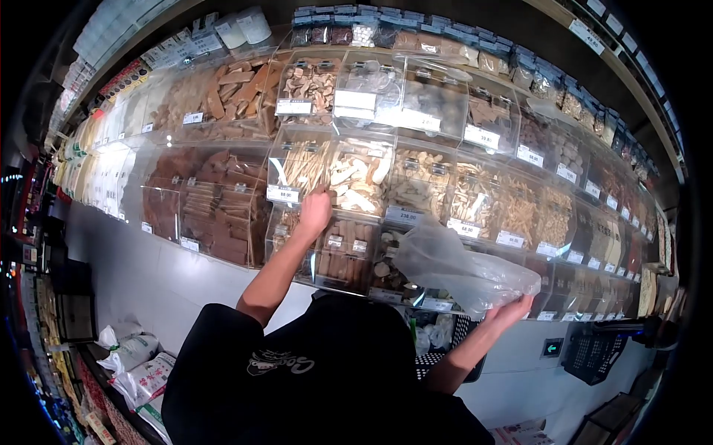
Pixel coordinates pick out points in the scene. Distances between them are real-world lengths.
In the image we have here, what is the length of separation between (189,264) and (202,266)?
0.166m

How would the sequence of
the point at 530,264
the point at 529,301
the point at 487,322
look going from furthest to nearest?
the point at 530,264
the point at 487,322
the point at 529,301

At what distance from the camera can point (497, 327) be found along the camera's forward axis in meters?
0.347

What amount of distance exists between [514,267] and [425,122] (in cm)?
39.2

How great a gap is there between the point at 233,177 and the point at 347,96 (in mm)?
454

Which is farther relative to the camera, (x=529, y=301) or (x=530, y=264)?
(x=530, y=264)

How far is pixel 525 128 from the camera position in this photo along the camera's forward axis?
0.467 metres

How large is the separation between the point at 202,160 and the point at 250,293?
606 mm

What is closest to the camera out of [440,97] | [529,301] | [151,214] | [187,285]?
[529,301]

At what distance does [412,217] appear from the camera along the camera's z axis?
577 millimetres

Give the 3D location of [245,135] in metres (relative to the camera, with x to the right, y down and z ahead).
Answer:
(-0.314, -0.313, 0.624)

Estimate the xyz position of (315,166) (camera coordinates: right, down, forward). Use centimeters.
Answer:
(-8.5, -20.0, 64.8)

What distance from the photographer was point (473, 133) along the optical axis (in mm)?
470

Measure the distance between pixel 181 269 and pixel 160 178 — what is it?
4.286 feet

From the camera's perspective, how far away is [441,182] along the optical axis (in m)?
0.585

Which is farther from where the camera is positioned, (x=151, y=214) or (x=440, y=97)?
(x=151, y=214)

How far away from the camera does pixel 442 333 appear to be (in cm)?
108.1

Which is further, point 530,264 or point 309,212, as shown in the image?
point 530,264

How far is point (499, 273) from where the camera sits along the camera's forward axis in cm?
35.4

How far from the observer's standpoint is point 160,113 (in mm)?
631

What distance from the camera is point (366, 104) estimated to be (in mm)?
492

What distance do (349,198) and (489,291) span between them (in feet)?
1.380

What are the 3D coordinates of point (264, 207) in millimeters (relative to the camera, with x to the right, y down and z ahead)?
(-266, -89, 719)
